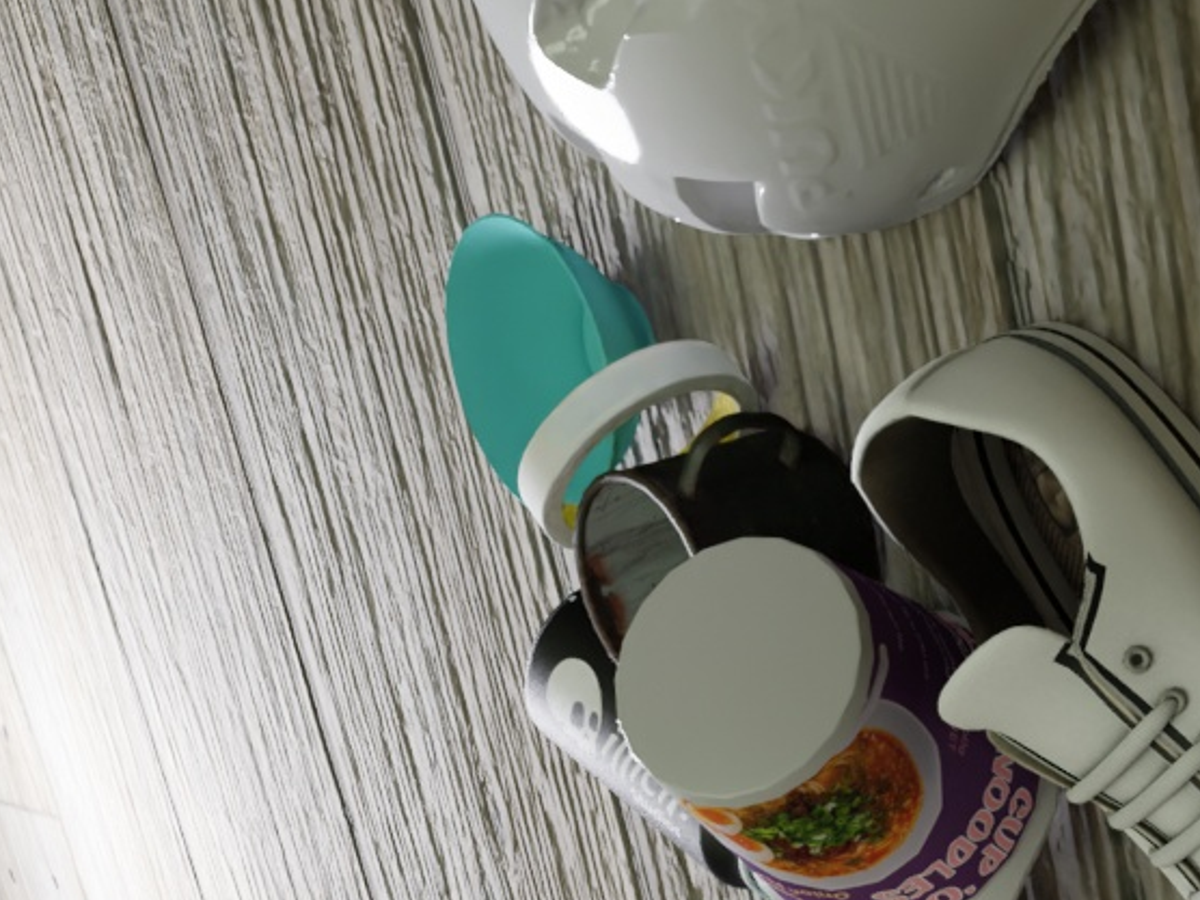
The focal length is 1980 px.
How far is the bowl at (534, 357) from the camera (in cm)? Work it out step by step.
Opposite edges: (519, 220), (519, 495)
Actual span: about 11.0 cm
Span in pixels = 495 - 220 = 275 px
Distance = focal length * actual span / span in pixels = 1980 * 11.0 / 275 = 79.2 cm
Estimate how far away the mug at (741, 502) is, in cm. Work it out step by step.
Opposite edges: (577, 570), (854, 484)
Actual span: about 10.4 cm
Span in pixels = sqrt((854 - 577)^2 + (570 - 484)^2) = 290 px
Distance = focal length * actual span / span in pixels = 1980 * 10.4 / 290 = 71.0 cm
